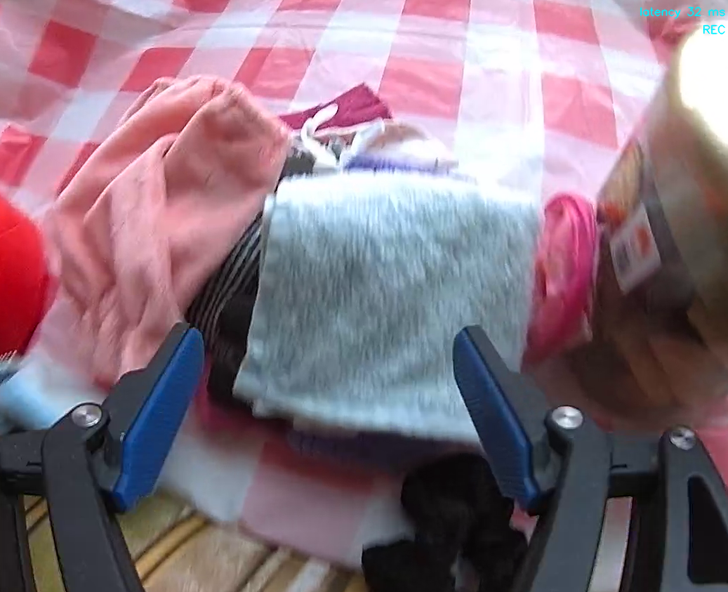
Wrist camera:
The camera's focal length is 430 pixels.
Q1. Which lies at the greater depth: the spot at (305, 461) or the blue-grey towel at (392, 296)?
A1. The spot at (305, 461).

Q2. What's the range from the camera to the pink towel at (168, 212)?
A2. About 15.5 cm.

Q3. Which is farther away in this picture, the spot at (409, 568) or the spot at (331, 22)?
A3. The spot at (331, 22).

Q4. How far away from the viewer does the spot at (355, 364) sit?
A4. About 14.8 cm.

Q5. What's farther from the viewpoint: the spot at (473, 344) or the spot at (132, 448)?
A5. The spot at (473, 344).

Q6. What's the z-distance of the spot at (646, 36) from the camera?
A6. About 26.0 cm.

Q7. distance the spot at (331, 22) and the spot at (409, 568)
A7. About 35.8 cm.

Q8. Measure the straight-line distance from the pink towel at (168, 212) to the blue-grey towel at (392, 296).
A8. About 9.3 cm.

